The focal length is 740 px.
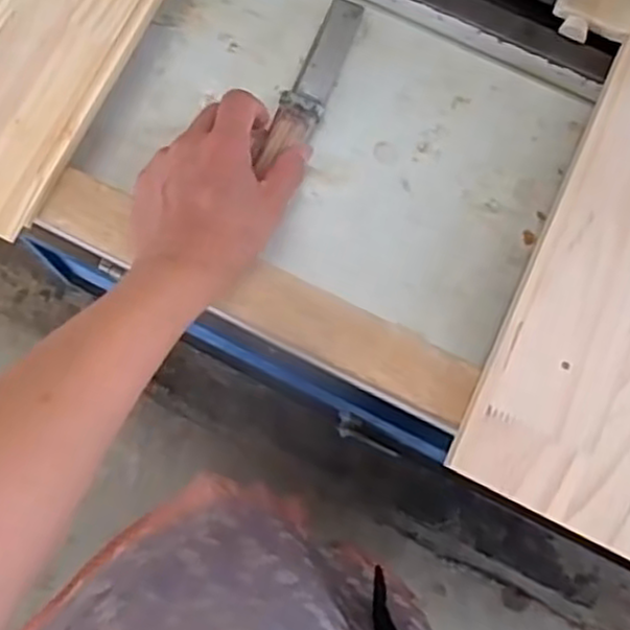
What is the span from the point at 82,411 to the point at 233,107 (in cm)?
20.4

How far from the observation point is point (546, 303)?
0.453 metres

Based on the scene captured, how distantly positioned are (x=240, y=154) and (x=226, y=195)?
30 mm

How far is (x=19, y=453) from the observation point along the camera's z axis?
298mm

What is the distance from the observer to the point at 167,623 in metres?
0.500

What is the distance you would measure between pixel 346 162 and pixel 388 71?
0.075 metres

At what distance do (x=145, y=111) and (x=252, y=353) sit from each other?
623mm

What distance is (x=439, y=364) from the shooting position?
18.46 inches

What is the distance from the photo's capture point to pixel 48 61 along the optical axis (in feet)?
1.479

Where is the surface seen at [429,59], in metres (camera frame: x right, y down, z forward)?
(0.081, -0.181, 0.508)

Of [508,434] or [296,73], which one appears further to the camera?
[296,73]

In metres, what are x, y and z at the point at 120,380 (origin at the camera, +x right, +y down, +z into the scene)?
(-0.091, 0.029, 0.351)

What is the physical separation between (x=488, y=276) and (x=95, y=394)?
270mm

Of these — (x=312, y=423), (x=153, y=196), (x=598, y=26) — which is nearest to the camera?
(x=153, y=196)

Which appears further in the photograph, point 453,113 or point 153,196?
point 453,113

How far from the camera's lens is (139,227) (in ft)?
1.434

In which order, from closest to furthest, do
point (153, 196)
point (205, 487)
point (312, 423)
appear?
point (153, 196) → point (205, 487) → point (312, 423)

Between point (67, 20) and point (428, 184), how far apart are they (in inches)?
10.34

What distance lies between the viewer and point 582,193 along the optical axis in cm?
46.1

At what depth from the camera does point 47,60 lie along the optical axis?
45.1 cm

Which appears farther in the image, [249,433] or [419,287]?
[249,433]

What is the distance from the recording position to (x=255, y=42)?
0.499 metres

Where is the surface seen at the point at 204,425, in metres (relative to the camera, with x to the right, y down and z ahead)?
(-0.185, 0.177, 1.260)
